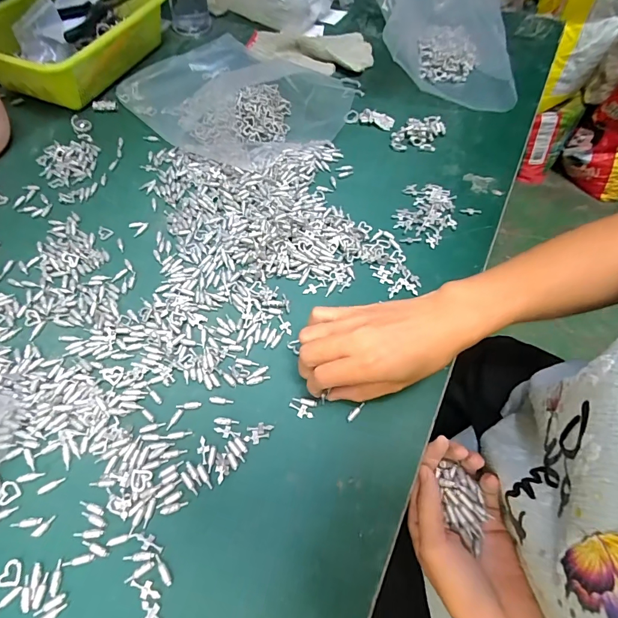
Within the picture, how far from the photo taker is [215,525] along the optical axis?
26.1cm

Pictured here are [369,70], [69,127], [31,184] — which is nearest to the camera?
[31,184]

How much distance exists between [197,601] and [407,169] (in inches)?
18.22

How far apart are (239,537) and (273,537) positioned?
0.93 inches

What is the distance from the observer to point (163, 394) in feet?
1.009

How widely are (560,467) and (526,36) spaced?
708mm

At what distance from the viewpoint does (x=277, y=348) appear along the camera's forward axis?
0.334 metres

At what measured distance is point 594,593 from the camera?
0.566 feet

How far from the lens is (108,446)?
0.918 ft

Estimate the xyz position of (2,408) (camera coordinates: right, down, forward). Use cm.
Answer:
(-24.9, 8.0, 28.8)

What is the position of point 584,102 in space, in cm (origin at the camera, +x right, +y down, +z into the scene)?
(100.0, -75.7, 147.2)

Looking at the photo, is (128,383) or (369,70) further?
(369,70)

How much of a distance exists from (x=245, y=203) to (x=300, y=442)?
26.5 centimetres

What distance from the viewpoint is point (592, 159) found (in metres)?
1.527

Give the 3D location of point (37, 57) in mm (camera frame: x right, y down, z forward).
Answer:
(-407, -376, 538)

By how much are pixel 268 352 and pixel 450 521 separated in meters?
0.187

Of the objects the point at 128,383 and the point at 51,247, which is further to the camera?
the point at 51,247

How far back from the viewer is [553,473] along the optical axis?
252 millimetres

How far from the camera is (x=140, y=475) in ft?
0.889

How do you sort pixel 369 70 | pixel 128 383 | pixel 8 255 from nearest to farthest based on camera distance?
pixel 128 383
pixel 8 255
pixel 369 70

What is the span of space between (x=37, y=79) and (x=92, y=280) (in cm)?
31.8

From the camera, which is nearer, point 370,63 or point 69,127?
point 69,127

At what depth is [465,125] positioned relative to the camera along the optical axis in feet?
1.713
